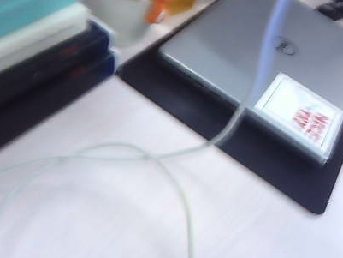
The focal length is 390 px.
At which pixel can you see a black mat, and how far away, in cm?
[303,189], 41.2 cm

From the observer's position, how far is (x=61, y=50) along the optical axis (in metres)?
0.371

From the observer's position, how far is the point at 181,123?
42.6cm

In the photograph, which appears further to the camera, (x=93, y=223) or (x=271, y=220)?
(x=271, y=220)

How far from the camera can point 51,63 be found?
360 mm

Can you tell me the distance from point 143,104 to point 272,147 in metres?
0.152

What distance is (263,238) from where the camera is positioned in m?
0.358

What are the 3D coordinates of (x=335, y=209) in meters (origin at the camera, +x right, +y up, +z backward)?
(0.171, -0.084, -0.411)

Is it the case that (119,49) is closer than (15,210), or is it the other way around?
(15,210)

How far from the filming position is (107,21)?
0.444 metres

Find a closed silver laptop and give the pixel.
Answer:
[252, 50]

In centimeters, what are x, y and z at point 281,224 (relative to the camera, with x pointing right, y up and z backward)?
(10.6, -9.1, -37.6)

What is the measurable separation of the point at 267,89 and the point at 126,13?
19.1cm

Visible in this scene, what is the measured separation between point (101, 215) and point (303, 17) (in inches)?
19.32

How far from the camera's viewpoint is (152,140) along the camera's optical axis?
1.304 feet

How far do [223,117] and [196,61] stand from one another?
0.080 meters

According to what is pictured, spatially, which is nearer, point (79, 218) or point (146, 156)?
point (79, 218)

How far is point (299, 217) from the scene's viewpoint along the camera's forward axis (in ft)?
1.276

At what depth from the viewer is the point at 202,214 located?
356mm
